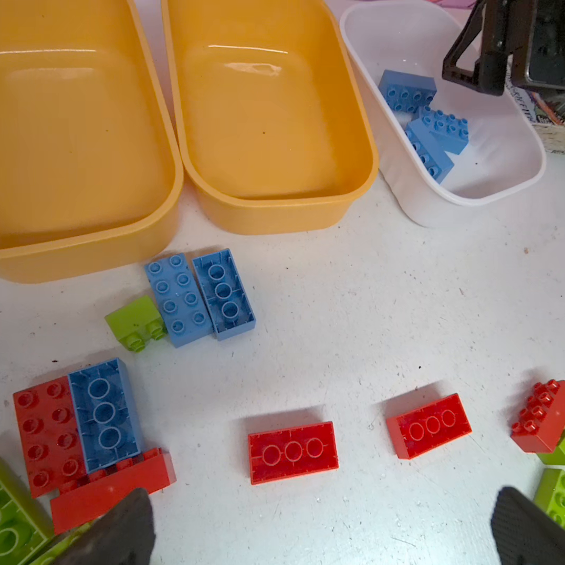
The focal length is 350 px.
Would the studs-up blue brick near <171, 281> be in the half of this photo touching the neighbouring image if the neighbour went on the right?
no

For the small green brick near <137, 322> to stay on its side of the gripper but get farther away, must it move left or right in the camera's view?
left

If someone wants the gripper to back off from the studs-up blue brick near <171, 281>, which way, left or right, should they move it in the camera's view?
right

